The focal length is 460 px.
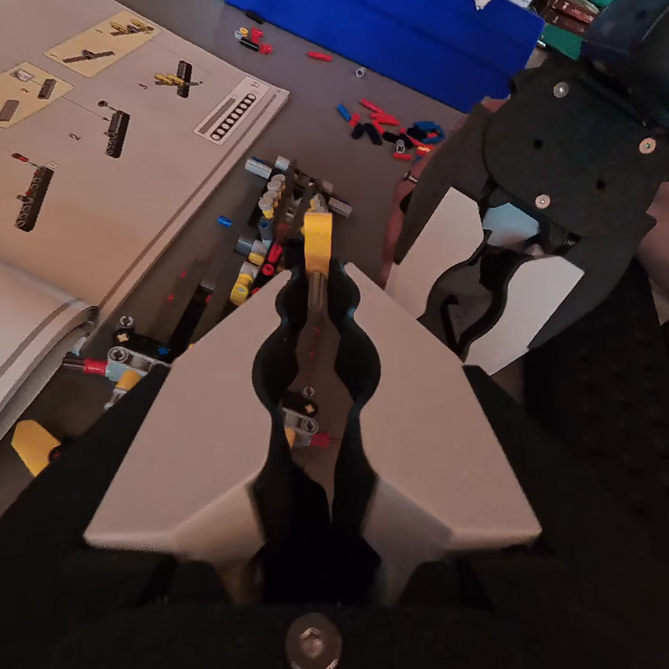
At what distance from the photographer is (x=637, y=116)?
0.18 metres

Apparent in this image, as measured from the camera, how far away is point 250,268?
220 millimetres

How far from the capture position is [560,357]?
0.29m

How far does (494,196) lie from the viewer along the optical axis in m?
0.20

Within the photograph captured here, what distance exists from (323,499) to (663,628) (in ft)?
0.50

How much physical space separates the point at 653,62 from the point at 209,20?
389 mm

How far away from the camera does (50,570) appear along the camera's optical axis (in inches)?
2.34

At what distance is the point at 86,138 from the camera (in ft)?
0.84

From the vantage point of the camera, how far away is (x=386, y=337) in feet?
0.34

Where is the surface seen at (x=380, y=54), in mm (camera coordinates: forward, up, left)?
(435, 269, -43)

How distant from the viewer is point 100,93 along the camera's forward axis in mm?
281

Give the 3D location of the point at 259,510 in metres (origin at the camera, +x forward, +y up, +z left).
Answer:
(0.069, -0.026, 0.011)

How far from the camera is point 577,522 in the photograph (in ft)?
0.22

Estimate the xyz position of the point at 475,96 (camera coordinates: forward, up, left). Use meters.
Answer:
(0.459, 0.240, -0.140)
